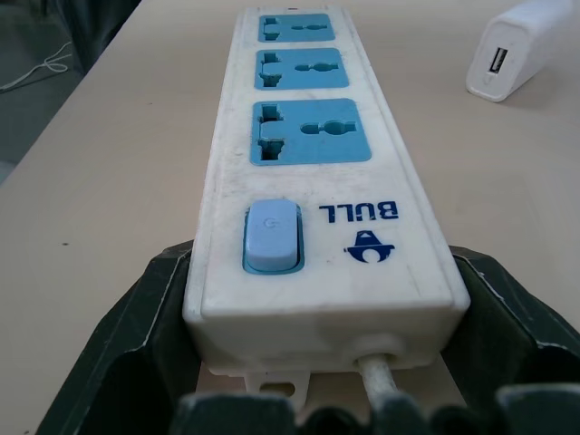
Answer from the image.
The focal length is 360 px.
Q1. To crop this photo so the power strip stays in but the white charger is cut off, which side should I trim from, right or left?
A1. right

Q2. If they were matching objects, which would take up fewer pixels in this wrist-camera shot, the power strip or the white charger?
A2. the white charger

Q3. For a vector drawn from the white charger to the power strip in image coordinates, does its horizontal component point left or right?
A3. left

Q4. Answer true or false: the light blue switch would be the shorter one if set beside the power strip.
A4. true

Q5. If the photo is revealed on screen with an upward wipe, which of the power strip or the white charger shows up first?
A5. the power strip

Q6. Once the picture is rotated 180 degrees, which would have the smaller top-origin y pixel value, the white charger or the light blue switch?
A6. the light blue switch

